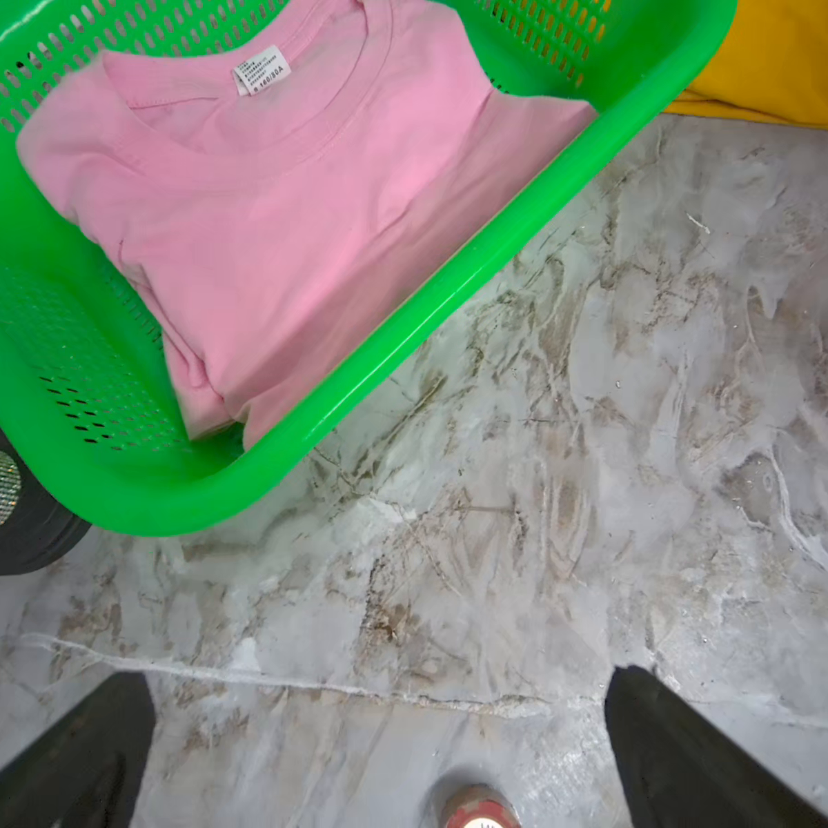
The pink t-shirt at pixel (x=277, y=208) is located 25.5 centimeters from the end effector's fingertips.
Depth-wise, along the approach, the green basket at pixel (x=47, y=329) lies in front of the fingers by 17.1 centimeters.
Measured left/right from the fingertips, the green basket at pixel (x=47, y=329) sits 17.2 centimeters to the left.
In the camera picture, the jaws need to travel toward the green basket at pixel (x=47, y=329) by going up.
